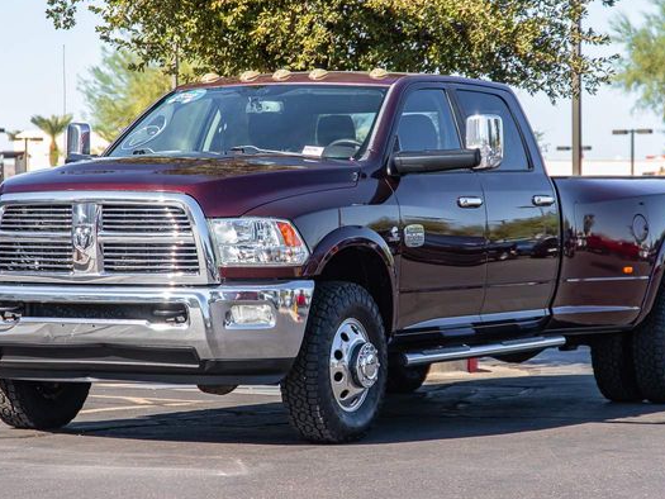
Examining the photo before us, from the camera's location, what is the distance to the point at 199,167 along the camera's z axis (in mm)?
9062

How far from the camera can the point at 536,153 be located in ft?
37.2

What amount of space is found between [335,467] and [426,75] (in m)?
3.28

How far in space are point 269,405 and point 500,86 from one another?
8.99 ft

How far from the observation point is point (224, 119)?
10.4 m

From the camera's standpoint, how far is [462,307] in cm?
1020

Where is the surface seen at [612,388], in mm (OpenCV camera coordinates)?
(2011, 996, 12088)

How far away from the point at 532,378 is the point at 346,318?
19.1 feet

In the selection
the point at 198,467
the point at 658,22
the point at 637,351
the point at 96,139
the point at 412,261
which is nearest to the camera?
the point at 198,467

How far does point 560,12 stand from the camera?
1689cm

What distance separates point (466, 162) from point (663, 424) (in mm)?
2160

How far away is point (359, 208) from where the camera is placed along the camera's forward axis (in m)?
9.23

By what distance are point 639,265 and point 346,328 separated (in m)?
3.31

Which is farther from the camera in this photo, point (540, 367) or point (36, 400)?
point (540, 367)

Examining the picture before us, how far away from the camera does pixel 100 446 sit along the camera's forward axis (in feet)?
30.0

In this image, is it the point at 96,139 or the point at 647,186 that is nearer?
the point at 647,186

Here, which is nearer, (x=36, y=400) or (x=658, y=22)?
(x=36, y=400)

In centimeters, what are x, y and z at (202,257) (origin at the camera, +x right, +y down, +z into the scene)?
(-66, 4, 855)

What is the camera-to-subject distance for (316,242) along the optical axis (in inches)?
349

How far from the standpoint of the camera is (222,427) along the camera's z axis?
33.5 ft

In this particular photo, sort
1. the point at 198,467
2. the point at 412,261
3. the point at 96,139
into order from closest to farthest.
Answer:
the point at 198,467 → the point at 412,261 → the point at 96,139

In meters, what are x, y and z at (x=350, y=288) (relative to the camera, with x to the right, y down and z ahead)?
(0.10, 0.21, 9.13)

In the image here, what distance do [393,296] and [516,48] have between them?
711 centimetres
